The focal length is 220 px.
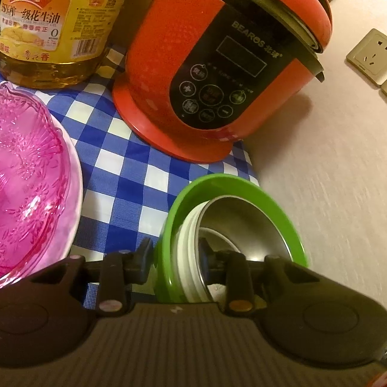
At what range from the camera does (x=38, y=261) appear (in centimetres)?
10.0

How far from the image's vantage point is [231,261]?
98 mm

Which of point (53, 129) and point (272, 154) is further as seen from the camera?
point (272, 154)

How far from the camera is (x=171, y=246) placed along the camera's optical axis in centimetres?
12.9

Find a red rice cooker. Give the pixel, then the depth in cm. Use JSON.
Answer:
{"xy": [211, 74], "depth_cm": 17.7}

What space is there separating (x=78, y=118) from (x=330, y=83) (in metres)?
0.363

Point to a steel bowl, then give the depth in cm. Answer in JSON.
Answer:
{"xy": [247, 226], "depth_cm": 19.0}

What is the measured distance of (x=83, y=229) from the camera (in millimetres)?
167

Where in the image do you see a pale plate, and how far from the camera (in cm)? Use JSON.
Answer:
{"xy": [76, 208], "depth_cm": 13.5}

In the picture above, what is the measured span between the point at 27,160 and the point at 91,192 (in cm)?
6.8

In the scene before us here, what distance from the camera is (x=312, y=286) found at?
67 mm

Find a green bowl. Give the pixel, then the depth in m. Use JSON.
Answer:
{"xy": [226, 177], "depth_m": 0.171}

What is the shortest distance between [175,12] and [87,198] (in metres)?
0.190

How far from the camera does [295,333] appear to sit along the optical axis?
0.153ft

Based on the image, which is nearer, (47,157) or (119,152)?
(47,157)

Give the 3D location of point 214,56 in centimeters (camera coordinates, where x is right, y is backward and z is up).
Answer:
(2.0, -16.3, 11.7)

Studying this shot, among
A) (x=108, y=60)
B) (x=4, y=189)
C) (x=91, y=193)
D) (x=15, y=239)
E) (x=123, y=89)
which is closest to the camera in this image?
(x=15, y=239)

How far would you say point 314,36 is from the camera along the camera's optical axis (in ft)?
0.509

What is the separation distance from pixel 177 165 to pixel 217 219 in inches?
4.28

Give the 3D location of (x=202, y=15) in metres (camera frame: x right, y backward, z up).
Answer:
(0.011, -0.141, 0.147)

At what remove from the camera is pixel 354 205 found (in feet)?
0.714

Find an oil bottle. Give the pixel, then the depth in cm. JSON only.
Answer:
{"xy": [51, 41], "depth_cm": 15.4}
